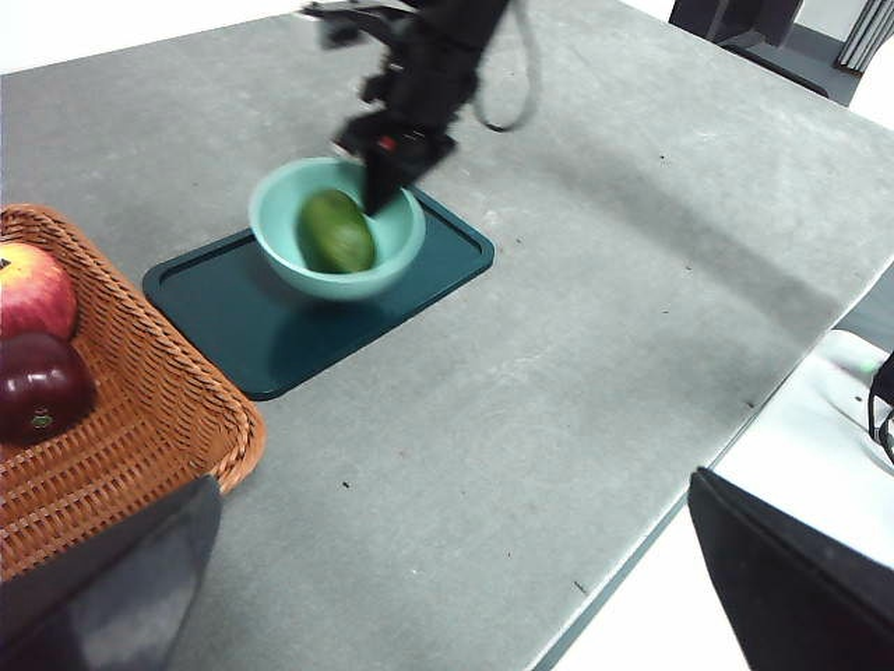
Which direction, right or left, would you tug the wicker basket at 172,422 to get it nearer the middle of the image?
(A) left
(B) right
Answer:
B
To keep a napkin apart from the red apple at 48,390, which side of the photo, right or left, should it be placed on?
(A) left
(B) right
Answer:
B
